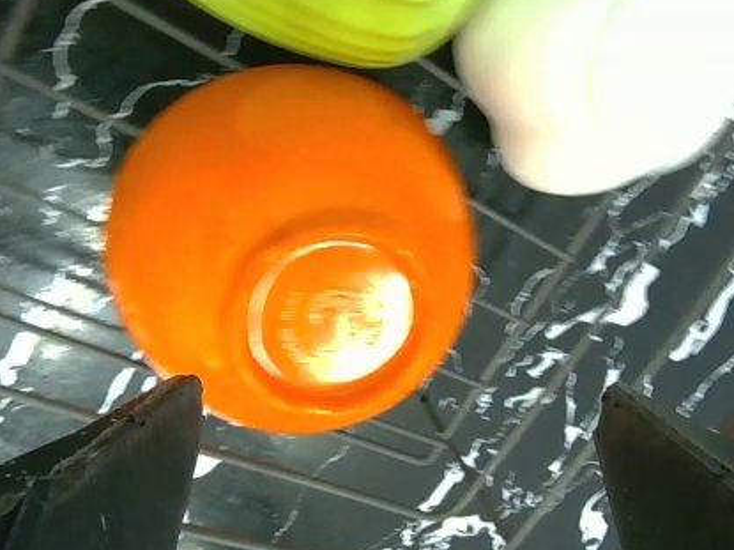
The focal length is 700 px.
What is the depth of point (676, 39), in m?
0.189
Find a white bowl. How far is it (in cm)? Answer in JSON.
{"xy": [604, 52], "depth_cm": 19.3}
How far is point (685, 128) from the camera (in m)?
0.211
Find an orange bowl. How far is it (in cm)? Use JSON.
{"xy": [290, 225], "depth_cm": 16.9}
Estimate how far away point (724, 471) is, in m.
0.093
